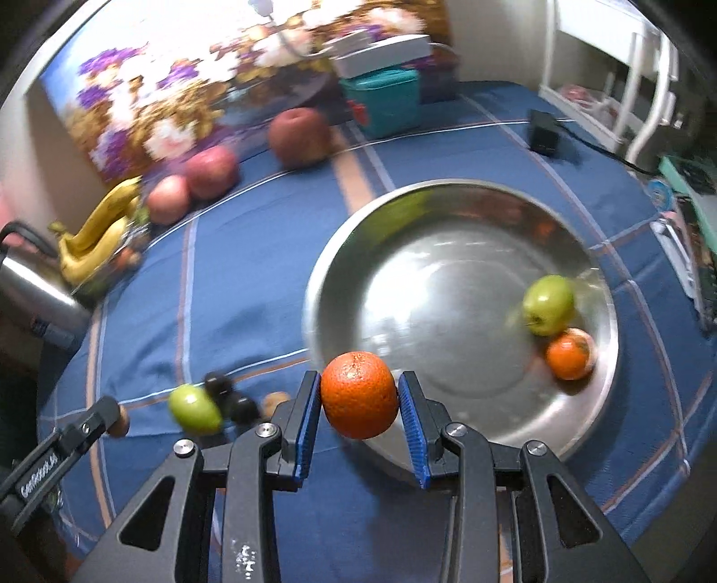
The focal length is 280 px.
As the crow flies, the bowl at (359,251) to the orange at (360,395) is 13.4 centimeters.
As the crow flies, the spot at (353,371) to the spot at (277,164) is 31.8 centimeters.
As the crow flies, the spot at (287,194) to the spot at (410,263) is 16.4 centimeters.
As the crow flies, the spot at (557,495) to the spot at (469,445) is 3.3 centimeters.
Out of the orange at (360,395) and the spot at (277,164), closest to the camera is the orange at (360,395).
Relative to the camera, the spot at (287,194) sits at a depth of 28.3 centimeters.
